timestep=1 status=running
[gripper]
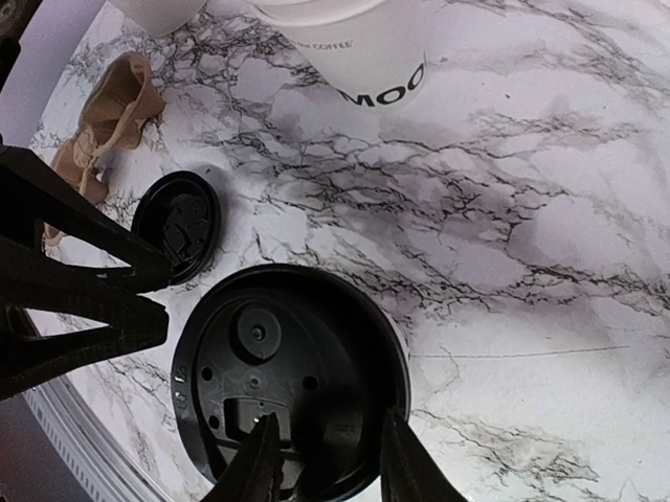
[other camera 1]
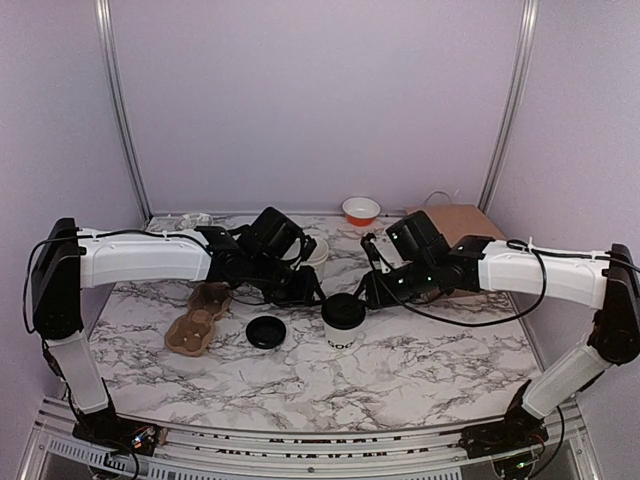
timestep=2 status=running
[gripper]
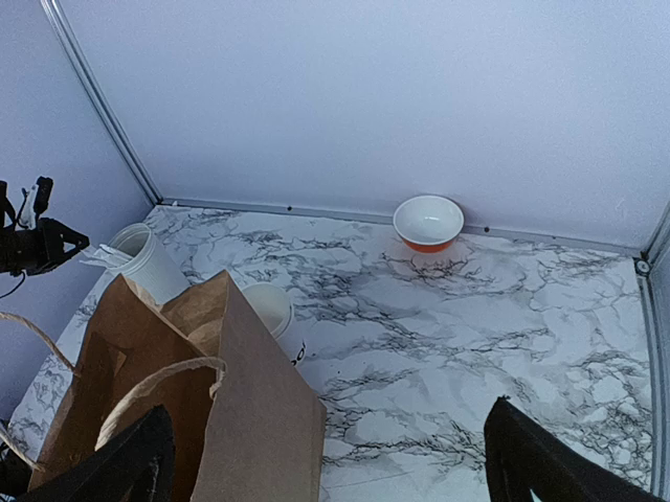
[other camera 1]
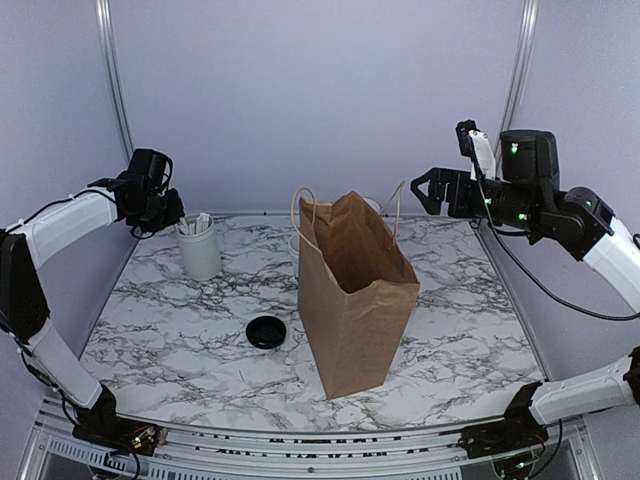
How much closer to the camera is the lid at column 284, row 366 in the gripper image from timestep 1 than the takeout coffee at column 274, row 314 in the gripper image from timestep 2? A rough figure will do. 34 cm
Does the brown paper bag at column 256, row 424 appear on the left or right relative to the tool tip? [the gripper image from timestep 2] left
